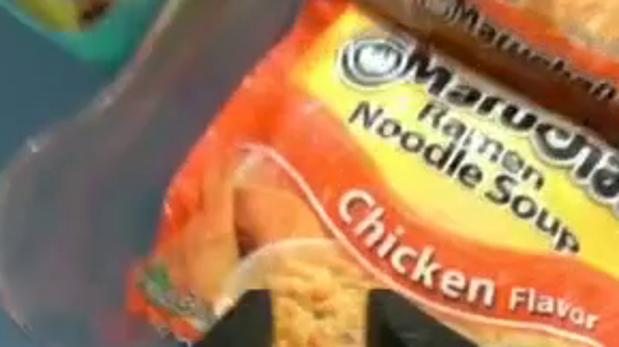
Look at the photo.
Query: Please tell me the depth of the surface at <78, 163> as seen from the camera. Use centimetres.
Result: 27.1 cm or so.
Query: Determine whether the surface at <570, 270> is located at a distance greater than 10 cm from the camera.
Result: yes
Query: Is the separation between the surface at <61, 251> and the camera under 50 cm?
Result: yes
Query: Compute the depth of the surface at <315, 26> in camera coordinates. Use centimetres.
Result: Roughly 22.0 cm.
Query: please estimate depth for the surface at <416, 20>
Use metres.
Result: About 0.219 m from the camera.
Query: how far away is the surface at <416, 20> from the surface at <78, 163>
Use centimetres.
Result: approx 14.0 cm
